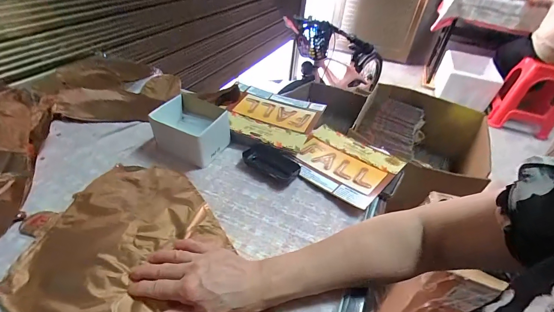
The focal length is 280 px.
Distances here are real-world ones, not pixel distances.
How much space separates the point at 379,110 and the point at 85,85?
1011 mm

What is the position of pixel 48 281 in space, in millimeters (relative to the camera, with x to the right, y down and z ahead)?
(-287, 158, 352)

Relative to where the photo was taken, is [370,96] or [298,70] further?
[298,70]

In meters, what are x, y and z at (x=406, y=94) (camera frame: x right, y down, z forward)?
(0.581, -0.275, 1.258)

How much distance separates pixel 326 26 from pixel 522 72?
5.444 feet

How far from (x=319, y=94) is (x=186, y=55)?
0.609m

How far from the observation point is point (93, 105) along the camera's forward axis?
2.038 feet

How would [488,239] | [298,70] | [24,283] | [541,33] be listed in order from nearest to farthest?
[488,239]
[24,283]
[541,33]
[298,70]

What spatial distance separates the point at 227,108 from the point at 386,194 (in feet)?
1.208

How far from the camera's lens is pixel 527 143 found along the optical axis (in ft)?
6.806

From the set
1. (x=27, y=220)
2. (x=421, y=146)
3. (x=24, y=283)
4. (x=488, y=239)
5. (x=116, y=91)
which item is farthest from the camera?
(x=421, y=146)

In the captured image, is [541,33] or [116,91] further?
[541,33]

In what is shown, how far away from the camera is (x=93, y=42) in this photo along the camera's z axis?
756 mm

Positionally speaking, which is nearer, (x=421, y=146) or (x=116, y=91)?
(x=116, y=91)

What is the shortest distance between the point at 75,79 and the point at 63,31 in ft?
0.444

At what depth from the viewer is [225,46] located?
1298 mm

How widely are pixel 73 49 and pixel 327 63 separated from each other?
3.884 feet

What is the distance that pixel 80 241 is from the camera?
1.299 ft

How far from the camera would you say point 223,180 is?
49.8 cm

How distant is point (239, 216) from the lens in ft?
1.463

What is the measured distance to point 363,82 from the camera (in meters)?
2.054

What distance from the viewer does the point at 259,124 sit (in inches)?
22.64

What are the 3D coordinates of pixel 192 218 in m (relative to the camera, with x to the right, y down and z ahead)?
(-0.132, 0.098, 0.436)
